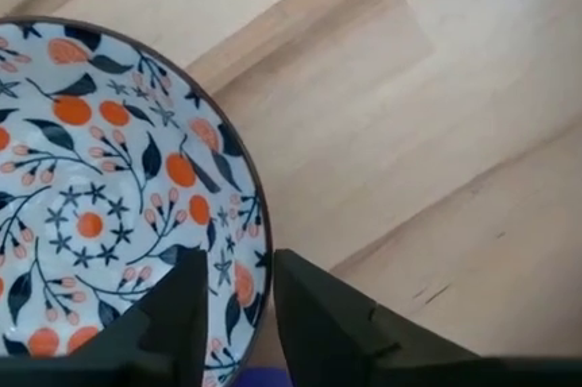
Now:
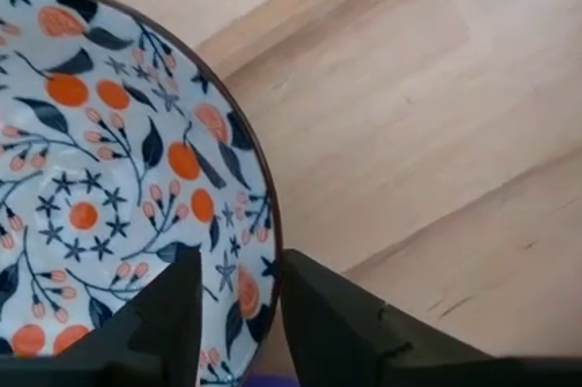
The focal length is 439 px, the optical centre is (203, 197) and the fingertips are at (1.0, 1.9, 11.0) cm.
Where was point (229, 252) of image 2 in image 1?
[226, 250]
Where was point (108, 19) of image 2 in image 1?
[110, 48]
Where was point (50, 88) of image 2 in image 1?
[57, 109]
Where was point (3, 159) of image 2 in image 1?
[15, 176]
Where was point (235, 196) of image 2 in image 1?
[228, 198]
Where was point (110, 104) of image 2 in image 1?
[111, 122]
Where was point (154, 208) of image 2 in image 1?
[155, 214]
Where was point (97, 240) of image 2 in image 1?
[104, 247]
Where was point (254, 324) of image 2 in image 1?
[250, 311]
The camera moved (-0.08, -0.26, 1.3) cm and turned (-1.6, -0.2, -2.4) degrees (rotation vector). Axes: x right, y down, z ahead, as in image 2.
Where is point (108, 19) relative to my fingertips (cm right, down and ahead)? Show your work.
Same point in image 1: (110, 48)
Lens distortion: small, but the point shifts too little to triangulate reliably
Depth by eye ≈ 9.5 cm
Right of the camera = (x - centre x) · depth / focal length = (108 - 203) · 9.5 / 439 = -2.1 cm
Down from the camera = (y - centre y) · depth / focal length = (19 - 197) · 9.5 / 439 = -3.9 cm
From the fingertips = (right, down, depth) - fingertips = (-2.1, -3.9, 9.5) - (1.0, 1.9, 11.0) = (-3.1, -5.8, -1.5) cm
Would closing now pinch that exact spot? no
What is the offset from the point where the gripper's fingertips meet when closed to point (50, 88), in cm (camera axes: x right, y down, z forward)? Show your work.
Same point in image 1: (57, 109)
Lens distortion: small
Corrected for the turn = (57, 109) rotated by (1.6, 0.2, 2.4) degrees = (62, 90)
Shift in x = 62 - 50 = 12 px
Pixels from centre = 62 - 203 = -141 px
Depth = (focal length · move right - pixels from centre · move ahead) / shift = (439 · (-0.08) - (-141) · 1.3) / 12 = (-35.12 - (-183.3)) / 12 = 148.18 / 12 = 12.3 cm
Right of the camera = (x - centre x) · depth / focal length = (50 - 203) · 12.3 / 439 = -4.3 cm
Down from the camera = (y - centre y) · depth / focal length = (88 - 197) · 12.3 / 439 = -3.1 cm
From the fingertips = (right, down, depth) - fingertips = (-4.3, -3.1, 12.3) - (1.0, 1.9, 11.0) = (-5.3, -5.0, 1.3) cm
Would closing now pinch that exact spot? no
